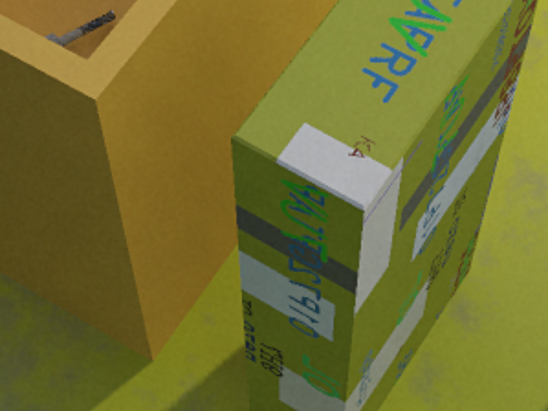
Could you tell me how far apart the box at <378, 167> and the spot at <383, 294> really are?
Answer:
Approx. 7.6 centimeters.
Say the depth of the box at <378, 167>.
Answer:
Approx. 33.1 centimeters.
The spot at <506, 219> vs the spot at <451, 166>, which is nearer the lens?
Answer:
The spot at <451, 166>.
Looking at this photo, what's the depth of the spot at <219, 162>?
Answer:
Approx. 46.9 centimeters.
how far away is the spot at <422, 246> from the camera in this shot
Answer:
Approx. 41.4 centimeters.
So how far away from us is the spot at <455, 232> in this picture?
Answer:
Approx. 45.4 centimeters.
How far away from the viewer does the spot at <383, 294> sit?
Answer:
Approx. 39.8 centimeters.
